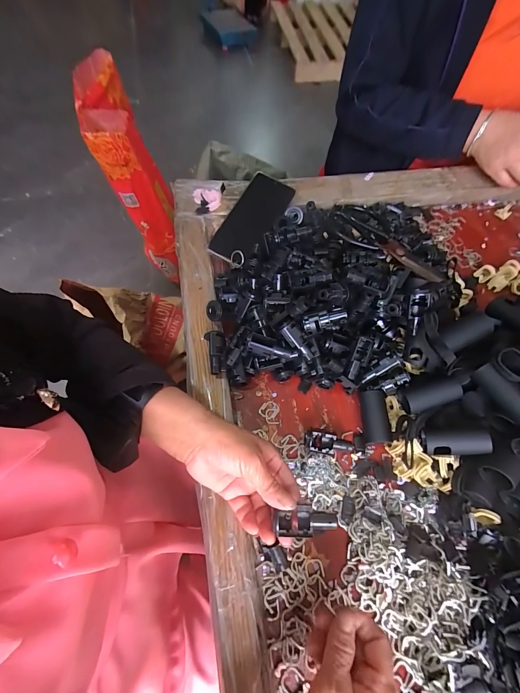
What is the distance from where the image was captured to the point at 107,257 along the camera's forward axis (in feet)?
4.477

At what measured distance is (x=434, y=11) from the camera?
0.421 m

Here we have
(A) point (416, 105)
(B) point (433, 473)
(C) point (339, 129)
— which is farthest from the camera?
(C) point (339, 129)

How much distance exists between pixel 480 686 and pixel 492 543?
0.116m

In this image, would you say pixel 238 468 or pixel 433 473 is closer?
pixel 238 468

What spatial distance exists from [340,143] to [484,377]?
0.566 metres

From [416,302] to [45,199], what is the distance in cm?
180.8

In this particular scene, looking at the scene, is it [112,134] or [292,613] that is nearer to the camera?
[292,613]

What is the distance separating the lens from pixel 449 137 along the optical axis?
49.3 cm

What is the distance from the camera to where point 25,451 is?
6.10 inches

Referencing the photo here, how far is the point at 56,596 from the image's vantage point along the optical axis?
0.500ft

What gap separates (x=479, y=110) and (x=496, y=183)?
0.117 meters

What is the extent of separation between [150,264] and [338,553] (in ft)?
4.325

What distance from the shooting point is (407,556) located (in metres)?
0.300

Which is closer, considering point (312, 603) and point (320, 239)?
point (312, 603)

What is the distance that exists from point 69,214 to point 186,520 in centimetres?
151.6

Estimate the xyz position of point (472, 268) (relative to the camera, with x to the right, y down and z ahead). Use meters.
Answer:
(0.344, -0.126, 0.482)

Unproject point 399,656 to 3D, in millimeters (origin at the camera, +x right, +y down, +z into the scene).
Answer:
(130, 290, 278)

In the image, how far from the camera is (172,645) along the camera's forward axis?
0.338 m

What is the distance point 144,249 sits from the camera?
1307 mm

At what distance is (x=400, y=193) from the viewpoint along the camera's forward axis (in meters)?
0.502

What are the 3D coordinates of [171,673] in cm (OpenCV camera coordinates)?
(-9.7, 35.7, 32.4)

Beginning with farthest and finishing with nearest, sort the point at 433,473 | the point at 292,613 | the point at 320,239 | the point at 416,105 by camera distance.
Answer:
the point at 416,105 > the point at 320,239 > the point at 433,473 > the point at 292,613
